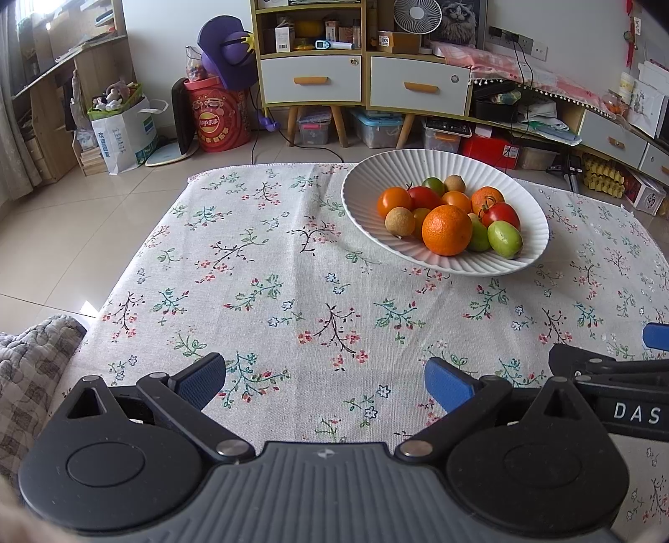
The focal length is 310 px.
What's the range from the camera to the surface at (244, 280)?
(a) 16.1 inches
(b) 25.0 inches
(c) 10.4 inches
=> c
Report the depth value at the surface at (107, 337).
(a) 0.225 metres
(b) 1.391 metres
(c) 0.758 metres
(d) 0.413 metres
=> a
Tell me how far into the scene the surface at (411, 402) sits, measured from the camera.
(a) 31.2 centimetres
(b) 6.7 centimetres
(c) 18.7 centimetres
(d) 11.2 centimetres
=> c
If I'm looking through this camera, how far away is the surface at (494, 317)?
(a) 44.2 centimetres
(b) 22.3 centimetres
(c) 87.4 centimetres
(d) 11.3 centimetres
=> b
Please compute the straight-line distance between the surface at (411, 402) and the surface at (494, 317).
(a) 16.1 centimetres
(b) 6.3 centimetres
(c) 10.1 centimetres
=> c
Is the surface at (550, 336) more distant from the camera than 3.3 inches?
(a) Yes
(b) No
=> a
